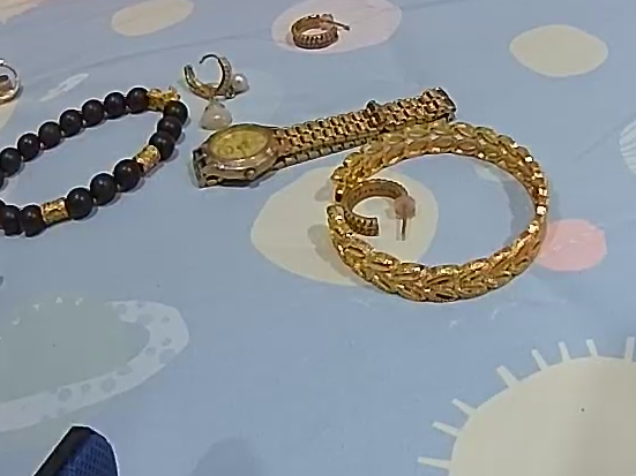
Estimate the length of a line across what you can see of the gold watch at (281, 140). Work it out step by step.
True size ≈ 7.9 cm
Opposite edges: (192, 169), (442, 90)
Size in the image = √((442 − 192)² + (169 − 90)²) = 262 px
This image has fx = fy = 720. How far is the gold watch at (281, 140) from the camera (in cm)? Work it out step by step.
Depth = focal length × true size ÷ size in the image = 720 × 7.9 ÷ 262 = 21.7 cm
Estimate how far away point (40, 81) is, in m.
0.24
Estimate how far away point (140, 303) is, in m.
0.17
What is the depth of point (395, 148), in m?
0.20
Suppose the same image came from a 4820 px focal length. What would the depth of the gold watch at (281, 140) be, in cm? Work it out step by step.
Depth = focal length × true size ÷ size in the image = 4820 × 7.9 ÷ 262 = 145.3 cm
